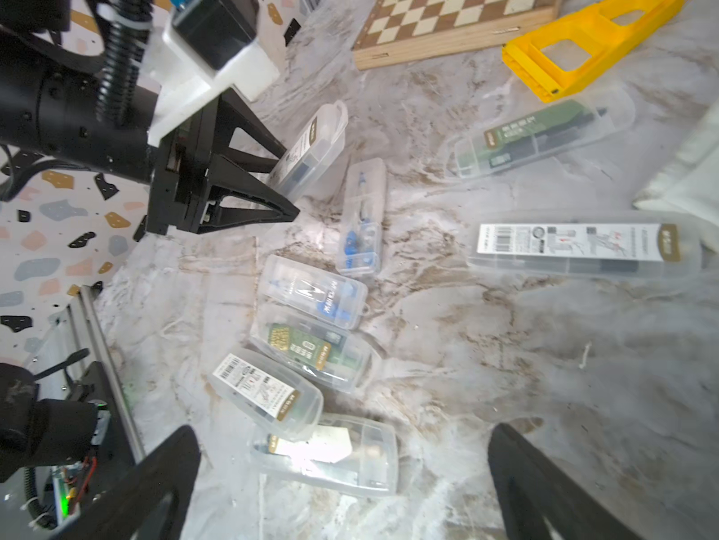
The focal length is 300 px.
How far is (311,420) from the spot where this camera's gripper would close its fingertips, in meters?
0.14

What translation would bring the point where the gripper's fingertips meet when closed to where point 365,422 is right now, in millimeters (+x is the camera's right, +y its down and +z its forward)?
(8, 55, 129)

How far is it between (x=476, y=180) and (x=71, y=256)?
676mm

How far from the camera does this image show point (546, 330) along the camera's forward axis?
212mm

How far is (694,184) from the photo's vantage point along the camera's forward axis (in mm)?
187

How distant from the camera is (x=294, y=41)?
58.4 cm

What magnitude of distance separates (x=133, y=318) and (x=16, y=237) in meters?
0.25

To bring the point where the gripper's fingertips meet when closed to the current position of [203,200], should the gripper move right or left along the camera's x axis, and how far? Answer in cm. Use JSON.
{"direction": "left", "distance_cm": 9.7}

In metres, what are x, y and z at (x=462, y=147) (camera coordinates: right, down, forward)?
(0.095, -0.107, 0.287)

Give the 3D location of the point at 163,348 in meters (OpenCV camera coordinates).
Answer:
(-0.252, 0.093, 0.375)

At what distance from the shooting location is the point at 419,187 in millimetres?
307

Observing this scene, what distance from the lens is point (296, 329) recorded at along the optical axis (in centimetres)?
28.0

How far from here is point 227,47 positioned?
13.9 cm

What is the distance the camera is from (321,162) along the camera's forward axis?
0.21 metres

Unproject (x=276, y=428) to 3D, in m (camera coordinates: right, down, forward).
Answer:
(-0.062, 0.109, 0.222)

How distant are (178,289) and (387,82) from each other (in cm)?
38.9

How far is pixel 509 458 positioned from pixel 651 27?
363mm

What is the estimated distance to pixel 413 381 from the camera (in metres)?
0.23

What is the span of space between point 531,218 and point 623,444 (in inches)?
5.82

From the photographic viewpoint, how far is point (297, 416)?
0.733 ft

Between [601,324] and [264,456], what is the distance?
10.26 inches

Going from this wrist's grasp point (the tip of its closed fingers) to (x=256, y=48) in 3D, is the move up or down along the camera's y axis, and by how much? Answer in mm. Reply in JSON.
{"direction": "up", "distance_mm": 148}

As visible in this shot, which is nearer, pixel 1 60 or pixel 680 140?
pixel 1 60

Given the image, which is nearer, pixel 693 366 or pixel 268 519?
pixel 693 366

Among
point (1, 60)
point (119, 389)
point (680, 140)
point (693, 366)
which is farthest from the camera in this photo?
point (119, 389)

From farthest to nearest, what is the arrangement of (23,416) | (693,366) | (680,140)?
1. (23,416)
2. (680,140)
3. (693,366)

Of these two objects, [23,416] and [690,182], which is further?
[23,416]
